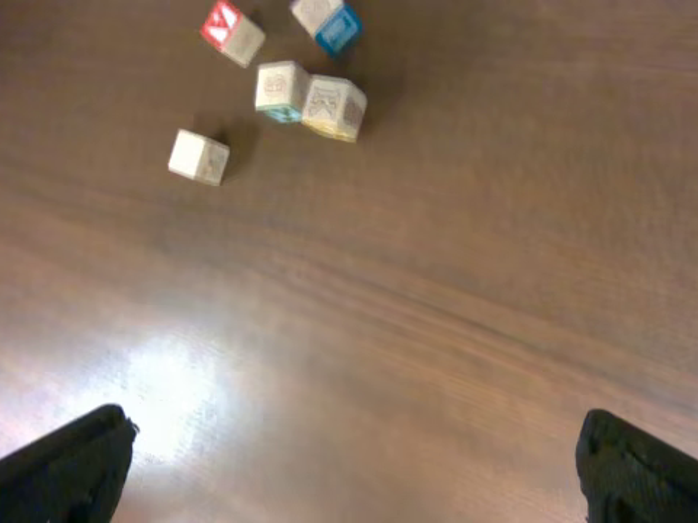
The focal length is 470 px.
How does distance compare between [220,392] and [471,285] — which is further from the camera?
[220,392]

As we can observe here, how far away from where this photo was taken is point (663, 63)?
25.4 centimetres

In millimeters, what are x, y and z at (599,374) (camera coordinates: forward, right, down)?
(258, 139, 62)

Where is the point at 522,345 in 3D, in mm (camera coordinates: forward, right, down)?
(277, 102, 49)

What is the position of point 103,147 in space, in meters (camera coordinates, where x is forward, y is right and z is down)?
(0.451, -0.235, -0.110)

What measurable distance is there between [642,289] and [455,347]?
0.354 feet

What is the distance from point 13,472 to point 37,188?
0.524 metres

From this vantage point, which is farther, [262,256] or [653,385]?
[262,256]

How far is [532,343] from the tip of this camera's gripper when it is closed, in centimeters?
20.9

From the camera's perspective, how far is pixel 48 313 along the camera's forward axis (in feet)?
1.551

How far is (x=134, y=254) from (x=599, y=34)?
0.392m

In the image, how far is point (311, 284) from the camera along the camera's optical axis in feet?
1.120

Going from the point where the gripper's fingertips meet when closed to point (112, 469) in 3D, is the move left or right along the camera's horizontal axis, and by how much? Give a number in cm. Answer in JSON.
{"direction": "left", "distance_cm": 4.5}

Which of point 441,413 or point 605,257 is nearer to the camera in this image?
point 605,257

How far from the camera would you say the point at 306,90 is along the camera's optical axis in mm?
341

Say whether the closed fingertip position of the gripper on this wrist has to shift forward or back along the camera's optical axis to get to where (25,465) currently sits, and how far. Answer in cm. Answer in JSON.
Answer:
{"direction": "back", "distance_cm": 2.7}

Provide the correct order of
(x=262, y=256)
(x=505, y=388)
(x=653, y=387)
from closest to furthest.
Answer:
(x=653, y=387)
(x=505, y=388)
(x=262, y=256)

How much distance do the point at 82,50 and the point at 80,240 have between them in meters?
0.196

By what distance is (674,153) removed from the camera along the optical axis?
25.0 cm

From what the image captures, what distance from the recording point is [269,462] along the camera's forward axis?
13.68 inches

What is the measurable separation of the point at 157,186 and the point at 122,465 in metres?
0.362

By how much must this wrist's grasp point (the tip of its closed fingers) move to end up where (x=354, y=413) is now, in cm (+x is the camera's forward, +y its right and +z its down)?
(22.6, 0.3, 6.9)

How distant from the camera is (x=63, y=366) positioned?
45.7 cm

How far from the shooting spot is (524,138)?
11.18 inches

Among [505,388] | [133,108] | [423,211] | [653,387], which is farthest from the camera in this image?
[133,108]

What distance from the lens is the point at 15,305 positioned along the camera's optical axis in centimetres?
49.8

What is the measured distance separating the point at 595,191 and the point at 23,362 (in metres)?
0.543
